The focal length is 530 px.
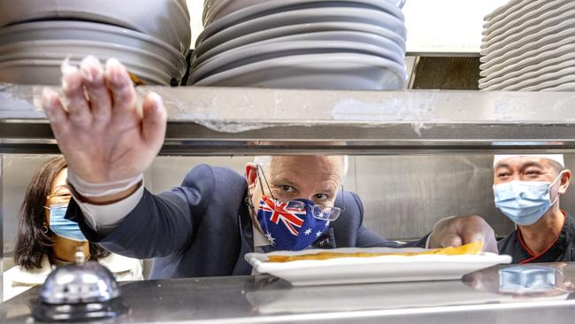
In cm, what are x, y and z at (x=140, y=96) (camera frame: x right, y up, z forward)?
(-19, 8, 67)

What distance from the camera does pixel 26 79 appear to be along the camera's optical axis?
0.69 metres

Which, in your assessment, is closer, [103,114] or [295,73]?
[103,114]

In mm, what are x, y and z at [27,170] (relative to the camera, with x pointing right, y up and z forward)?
(-1603, -52, 3246)

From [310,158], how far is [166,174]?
1787 mm

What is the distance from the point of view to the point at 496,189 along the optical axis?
2971 mm

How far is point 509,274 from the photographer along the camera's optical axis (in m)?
0.97

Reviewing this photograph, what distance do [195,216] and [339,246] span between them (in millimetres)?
577

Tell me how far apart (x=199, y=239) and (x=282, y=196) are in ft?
1.03

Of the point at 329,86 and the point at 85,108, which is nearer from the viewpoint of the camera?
the point at 85,108

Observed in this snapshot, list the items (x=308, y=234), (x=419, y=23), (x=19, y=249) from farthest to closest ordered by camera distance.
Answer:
(x=19, y=249), (x=419, y=23), (x=308, y=234)

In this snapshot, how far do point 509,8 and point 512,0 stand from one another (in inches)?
0.6

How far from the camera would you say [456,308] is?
28.5 inches

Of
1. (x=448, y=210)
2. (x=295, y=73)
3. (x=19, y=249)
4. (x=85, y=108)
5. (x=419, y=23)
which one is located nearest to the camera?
(x=85, y=108)

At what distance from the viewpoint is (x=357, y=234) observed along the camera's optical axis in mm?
2133

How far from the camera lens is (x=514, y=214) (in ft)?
9.45

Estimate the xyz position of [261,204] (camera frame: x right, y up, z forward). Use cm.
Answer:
(-8, -13, 160)

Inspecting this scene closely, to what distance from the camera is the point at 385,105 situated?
72 centimetres

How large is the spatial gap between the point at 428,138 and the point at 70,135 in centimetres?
64

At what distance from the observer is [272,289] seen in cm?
86

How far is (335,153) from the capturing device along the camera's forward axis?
1161mm

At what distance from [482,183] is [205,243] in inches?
98.3
